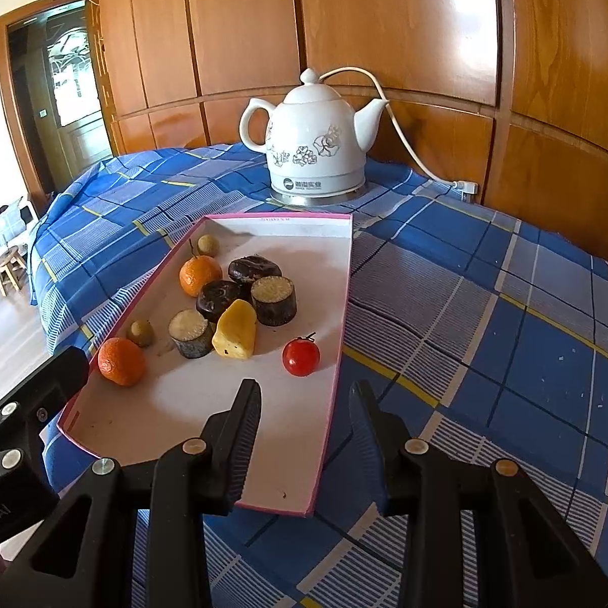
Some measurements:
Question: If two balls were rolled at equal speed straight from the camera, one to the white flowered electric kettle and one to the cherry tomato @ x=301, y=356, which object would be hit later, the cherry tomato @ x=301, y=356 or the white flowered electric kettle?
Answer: the white flowered electric kettle

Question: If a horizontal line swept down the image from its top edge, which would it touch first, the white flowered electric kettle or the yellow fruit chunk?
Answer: the white flowered electric kettle

